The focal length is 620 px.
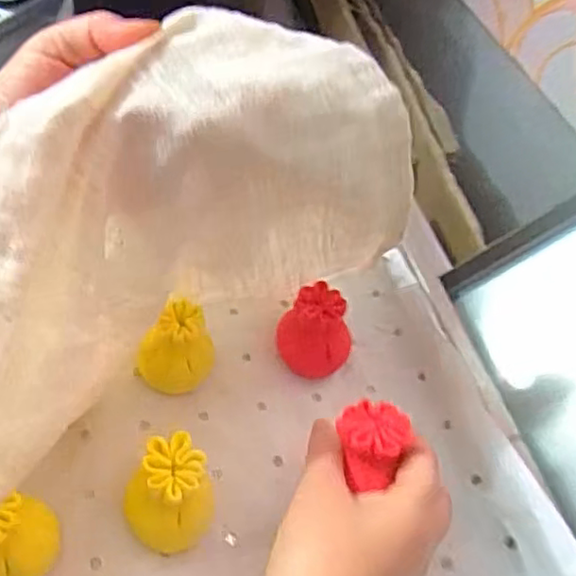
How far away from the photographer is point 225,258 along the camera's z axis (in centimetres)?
36.7

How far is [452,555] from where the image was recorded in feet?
1.239

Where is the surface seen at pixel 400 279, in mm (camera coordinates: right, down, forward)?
(81, -6, 477)

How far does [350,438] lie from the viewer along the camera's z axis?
1.065 ft

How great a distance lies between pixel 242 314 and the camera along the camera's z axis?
47.1cm

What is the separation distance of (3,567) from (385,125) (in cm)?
29.1

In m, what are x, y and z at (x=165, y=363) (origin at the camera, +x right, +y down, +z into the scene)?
(-0.080, 0.048, 0.395)

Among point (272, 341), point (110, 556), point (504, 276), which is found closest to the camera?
point (110, 556)

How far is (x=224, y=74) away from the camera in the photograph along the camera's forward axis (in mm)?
266

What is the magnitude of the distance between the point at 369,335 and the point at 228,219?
0.617 feet

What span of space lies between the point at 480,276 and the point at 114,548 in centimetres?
33.4

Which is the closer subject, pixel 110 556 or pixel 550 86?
pixel 110 556

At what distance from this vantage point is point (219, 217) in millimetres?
326

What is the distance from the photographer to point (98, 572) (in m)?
0.341

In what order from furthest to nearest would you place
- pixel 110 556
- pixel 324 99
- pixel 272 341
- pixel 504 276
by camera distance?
pixel 504 276
pixel 272 341
pixel 110 556
pixel 324 99

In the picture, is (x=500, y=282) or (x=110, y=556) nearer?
(x=110, y=556)

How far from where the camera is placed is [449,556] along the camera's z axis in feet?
1.237

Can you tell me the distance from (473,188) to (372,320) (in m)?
0.355

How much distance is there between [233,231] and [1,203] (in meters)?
0.144

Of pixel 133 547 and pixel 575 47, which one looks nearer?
pixel 133 547

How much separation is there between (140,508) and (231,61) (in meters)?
0.235

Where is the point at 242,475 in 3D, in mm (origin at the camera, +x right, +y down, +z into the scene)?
(-30, 118, 394)

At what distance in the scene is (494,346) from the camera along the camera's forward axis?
0.637m
